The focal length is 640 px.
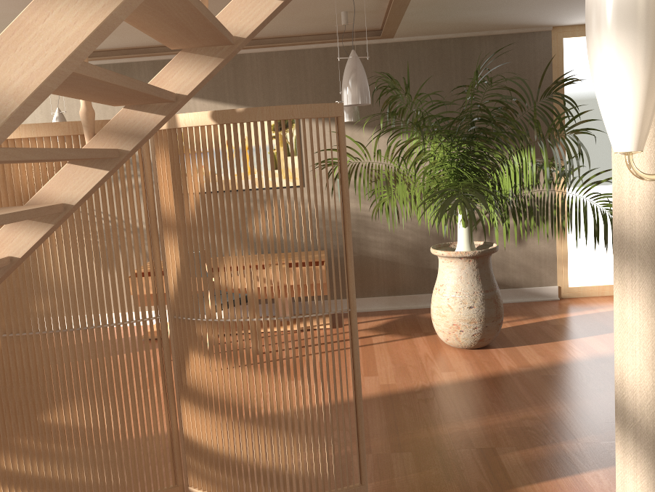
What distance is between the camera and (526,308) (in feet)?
18.5

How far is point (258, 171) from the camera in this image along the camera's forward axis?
233 cm

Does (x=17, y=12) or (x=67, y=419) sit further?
(x=17, y=12)

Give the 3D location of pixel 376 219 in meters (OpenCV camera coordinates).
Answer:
(0.44, -0.24, 5.81)

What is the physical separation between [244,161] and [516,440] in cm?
196

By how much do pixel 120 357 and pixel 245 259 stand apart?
647 millimetres

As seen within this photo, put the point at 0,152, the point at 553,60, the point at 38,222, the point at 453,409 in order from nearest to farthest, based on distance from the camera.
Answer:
1. the point at 0,152
2. the point at 38,222
3. the point at 453,409
4. the point at 553,60

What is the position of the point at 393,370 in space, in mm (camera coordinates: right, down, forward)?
(436, 827, 4286)

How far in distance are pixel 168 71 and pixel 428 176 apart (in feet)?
9.08

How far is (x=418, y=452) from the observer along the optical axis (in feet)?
10.3

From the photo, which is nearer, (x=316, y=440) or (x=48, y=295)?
(x=48, y=295)

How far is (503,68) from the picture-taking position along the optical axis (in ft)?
18.3

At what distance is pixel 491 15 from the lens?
4845 mm

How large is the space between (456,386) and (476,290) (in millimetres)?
801

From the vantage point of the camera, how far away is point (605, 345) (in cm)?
451

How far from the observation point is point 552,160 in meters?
4.35

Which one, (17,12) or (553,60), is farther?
(553,60)

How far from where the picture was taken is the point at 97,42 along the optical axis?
1259mm

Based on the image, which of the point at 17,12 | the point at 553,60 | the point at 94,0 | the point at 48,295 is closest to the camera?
the point at 94,0

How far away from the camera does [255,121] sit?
2.30 m

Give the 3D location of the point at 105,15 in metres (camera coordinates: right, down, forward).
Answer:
(-0.42, -0.43, 1.20)

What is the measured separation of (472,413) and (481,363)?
2.71 ft

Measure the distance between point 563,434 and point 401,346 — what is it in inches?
67.5
